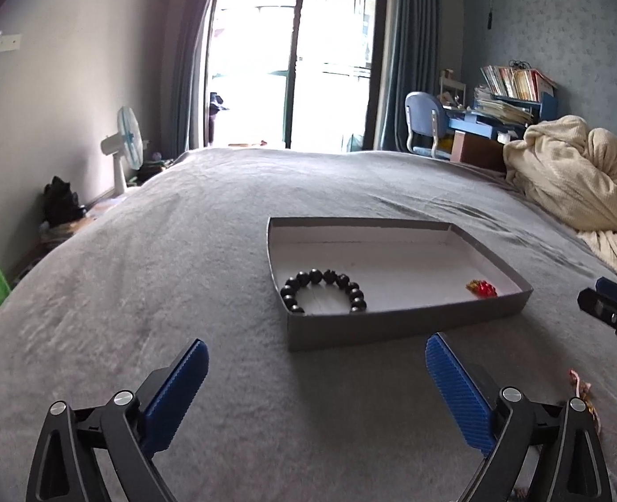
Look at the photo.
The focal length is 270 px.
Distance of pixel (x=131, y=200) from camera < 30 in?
yes

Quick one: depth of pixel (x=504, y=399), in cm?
5.6 cm

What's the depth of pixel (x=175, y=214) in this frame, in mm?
419 mm

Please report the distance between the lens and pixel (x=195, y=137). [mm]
2244 mm

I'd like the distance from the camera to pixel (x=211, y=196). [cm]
51.7 cm

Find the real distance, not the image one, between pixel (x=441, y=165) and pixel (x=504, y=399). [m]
1.199 m

